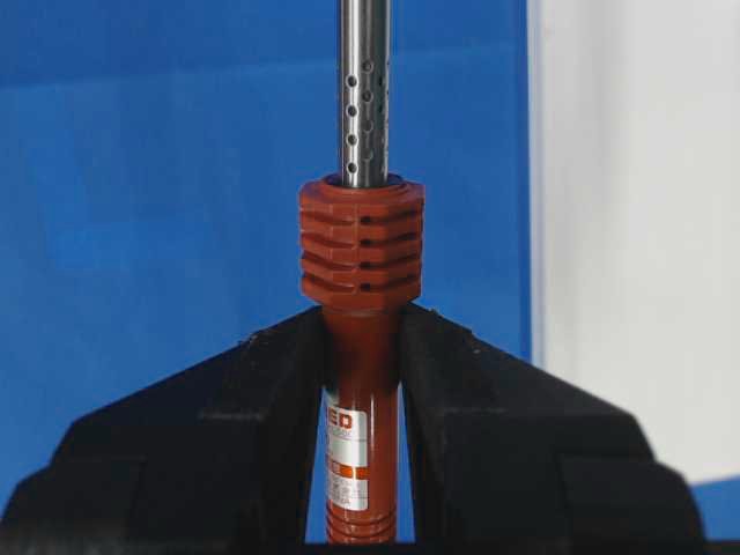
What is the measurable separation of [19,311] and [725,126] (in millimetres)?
297

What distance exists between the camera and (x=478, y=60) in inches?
11.44

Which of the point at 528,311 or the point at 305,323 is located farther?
the point at 528,311

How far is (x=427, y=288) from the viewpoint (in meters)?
0.317

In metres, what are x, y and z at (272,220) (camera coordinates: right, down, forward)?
(-0.037, -0.027, 0.301)

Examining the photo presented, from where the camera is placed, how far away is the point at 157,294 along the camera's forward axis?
0.305 metres

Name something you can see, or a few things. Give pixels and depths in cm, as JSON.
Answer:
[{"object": "soldering iron", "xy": [361, 266], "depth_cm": 14.6}]

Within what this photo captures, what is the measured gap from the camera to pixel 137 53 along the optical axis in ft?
0.902

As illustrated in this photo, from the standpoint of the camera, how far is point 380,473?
15.9 cm

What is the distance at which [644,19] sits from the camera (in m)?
0.294

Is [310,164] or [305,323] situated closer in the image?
[305,323]

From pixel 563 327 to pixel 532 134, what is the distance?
0.086 meters

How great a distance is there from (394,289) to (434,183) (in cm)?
16.4

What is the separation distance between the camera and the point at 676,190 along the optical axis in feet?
1.038

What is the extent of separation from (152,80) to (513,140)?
0.466ft

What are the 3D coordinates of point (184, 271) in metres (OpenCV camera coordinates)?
(-0.073, -0.007, 0.303)

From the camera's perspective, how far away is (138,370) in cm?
31.4
